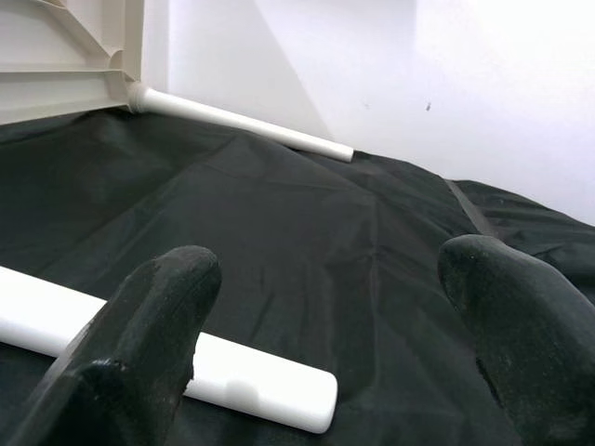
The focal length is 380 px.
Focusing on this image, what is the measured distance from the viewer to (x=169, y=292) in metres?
0.07

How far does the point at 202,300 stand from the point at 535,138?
2.211ft

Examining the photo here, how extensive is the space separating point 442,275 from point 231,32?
0.66 metres

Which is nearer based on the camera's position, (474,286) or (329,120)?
(474,286)

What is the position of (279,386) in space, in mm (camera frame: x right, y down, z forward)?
(-7, 74, 161)

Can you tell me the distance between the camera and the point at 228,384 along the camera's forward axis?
16.0 cm

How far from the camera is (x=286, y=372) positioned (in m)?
0.17

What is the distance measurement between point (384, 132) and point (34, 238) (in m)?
0.55

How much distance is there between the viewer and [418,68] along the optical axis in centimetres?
60.9

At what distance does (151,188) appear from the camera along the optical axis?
1.124ft

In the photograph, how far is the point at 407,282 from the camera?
0.28 meters

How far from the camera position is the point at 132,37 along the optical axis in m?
0.57

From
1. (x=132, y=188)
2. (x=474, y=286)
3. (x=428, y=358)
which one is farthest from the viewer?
(x=132, y=188)

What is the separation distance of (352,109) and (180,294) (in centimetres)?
62.1

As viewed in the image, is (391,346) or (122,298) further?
(391,346)

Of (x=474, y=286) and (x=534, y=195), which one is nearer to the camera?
(x=474, y=286)

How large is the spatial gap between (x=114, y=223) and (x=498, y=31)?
60.7cm

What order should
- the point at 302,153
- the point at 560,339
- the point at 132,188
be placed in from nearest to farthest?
the point at 560,339 → the point at 132,188 → the point at 302,153

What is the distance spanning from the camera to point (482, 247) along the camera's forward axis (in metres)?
0.09

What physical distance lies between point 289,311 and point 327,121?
49.9cm

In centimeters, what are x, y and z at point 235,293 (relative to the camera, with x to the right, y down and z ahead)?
(-3.6, 4.7, 22.8)

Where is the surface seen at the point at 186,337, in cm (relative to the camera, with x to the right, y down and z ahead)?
(-2.3, 2.6, 7.8)

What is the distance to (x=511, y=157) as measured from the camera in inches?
24.23
